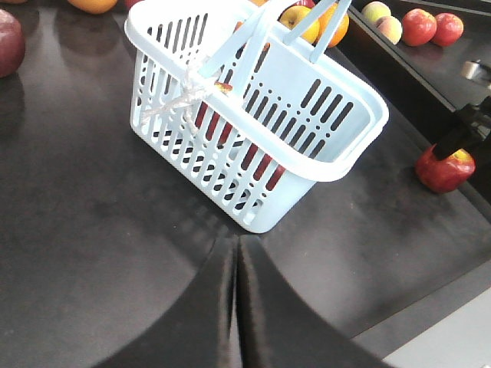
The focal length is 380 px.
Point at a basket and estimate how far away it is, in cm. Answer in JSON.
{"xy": [295, 120], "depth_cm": 55.0}
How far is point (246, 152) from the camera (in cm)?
37.6
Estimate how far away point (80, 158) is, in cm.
43.3
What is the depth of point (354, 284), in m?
0.452
